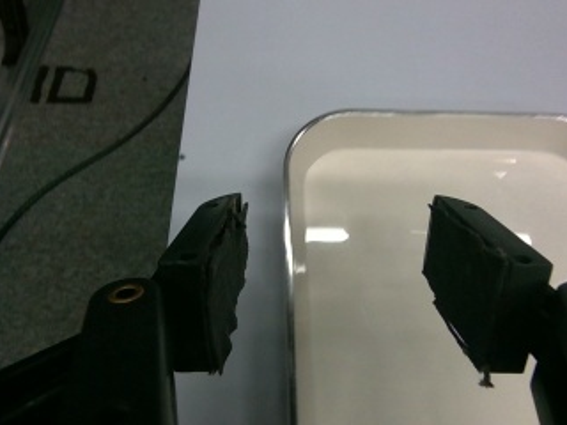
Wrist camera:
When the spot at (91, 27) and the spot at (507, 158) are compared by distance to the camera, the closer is the spot at (507, 158).
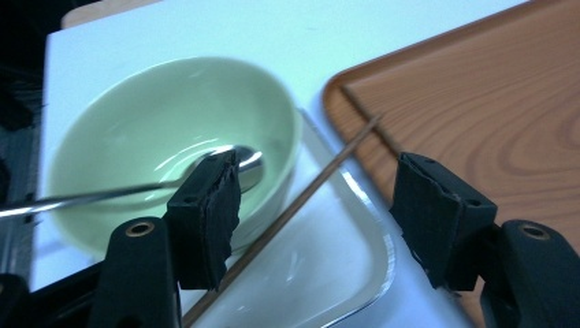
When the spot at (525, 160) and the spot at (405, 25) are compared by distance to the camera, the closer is the spot at (525, 160).
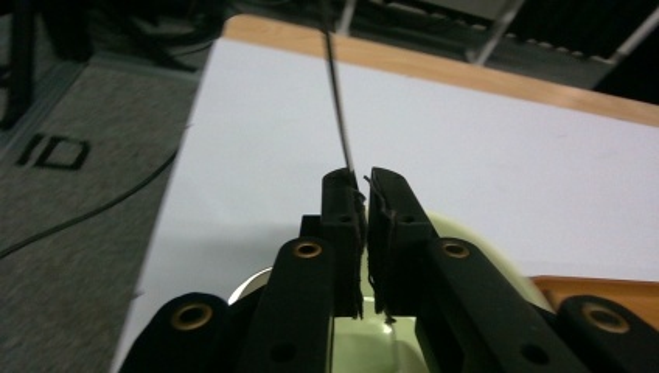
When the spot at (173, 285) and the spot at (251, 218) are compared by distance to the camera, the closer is the spot at (173, 285).
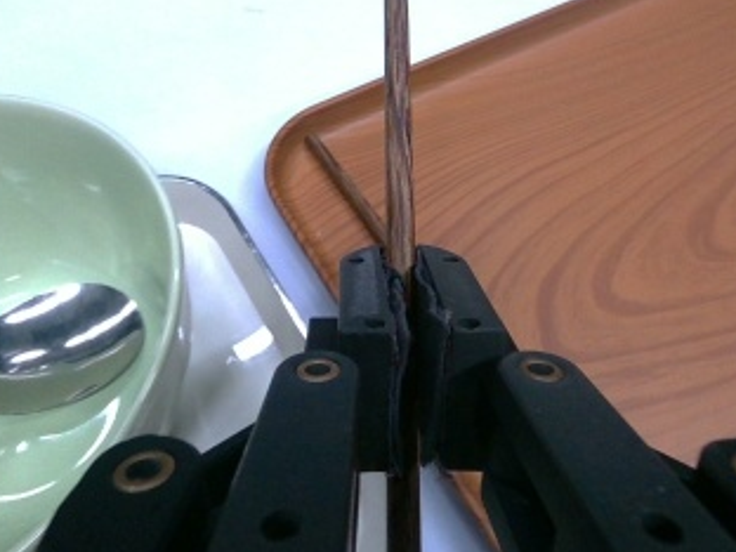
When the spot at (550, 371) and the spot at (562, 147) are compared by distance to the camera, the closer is the spot at (550, 371).
